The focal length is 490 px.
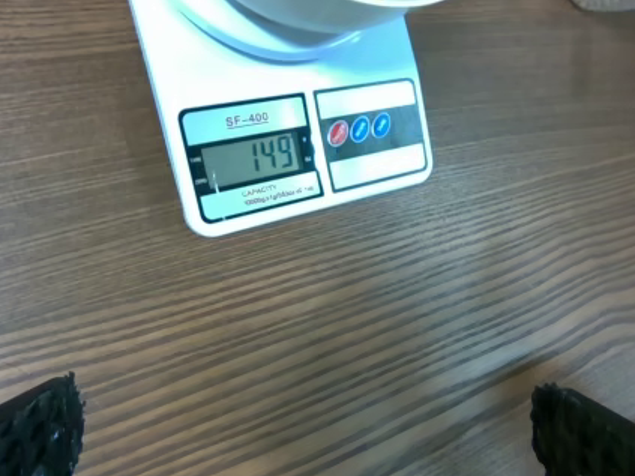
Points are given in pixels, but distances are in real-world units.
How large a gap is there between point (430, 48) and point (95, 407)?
28.5 centimetres

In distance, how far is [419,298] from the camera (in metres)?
0.302

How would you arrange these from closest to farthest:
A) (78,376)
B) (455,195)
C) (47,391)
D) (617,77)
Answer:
1. (47,391)
2. (78,376)
3. (455,195)
4. (617,77)

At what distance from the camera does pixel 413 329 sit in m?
0.299

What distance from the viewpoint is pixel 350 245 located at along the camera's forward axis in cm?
28.5

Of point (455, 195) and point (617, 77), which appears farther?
point (617, 77)

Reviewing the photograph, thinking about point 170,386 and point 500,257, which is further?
point 500,257

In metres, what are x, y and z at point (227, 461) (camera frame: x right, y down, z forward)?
(-0.046, 0.114, 0.248)

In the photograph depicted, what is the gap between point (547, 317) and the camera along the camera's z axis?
346 mm

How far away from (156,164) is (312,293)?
107 millimetres

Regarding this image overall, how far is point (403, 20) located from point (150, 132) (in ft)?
0.519

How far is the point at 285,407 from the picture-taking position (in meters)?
0.262

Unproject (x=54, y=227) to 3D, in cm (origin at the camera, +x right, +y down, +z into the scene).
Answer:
(-12.0, -0.5, 22.3)

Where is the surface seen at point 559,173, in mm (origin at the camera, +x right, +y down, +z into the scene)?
(181, -48, 361)

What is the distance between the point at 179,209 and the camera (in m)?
0.246

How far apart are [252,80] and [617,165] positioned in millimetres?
314

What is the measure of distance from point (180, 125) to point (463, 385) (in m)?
0.231

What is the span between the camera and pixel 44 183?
0.728 ft

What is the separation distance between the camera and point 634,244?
393mm

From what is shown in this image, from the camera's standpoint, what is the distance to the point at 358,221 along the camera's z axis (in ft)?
0.945

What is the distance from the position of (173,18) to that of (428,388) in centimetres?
25.0

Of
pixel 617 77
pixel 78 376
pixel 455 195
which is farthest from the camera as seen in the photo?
pixel 617 77

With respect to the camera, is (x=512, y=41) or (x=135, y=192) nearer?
(x=135, y=192)
